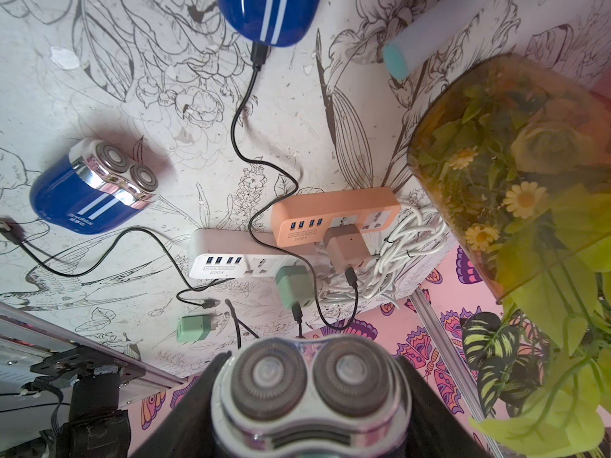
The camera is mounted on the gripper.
Depth reading at the free plug, in m?
Answer:
0.201 m.
How far into the scene is the green adapter, counting from the camera, in m?
Answer:
0.324 m.
how wide the green adapter is, in m?
Answer:
0.045 m.
